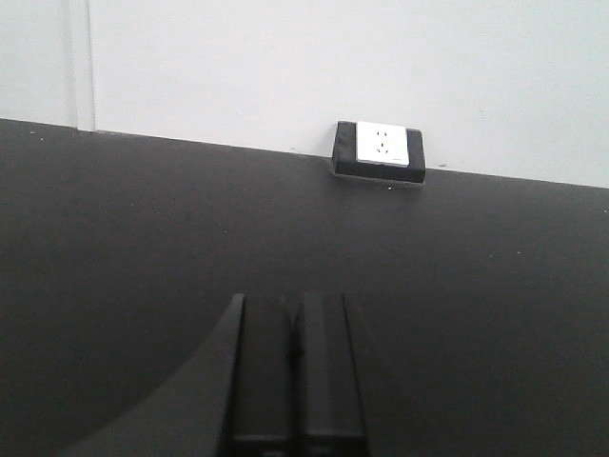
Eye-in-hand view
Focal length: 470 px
Question: How much distance separates the camera from pixel 589,245?
Answer: 627 millimeters

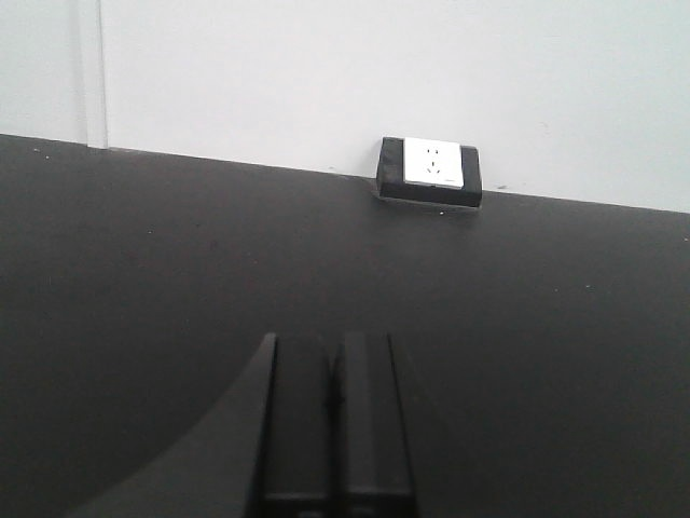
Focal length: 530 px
Question: How much distance separates the camera from pixel 625,379?
Answer: 434 millimeters

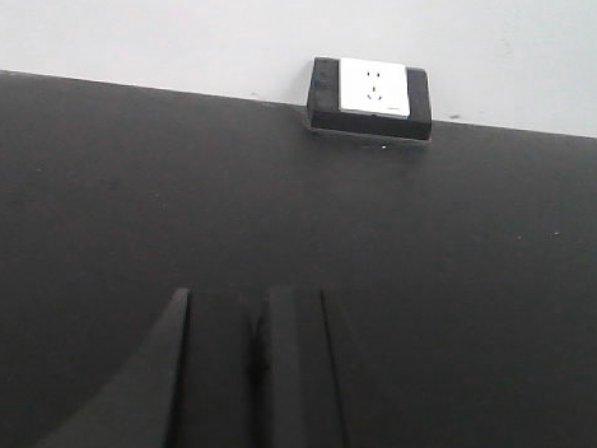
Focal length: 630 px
Question: How much distance separates the camera from pixel 463,98?
Answer: 849 millimeters

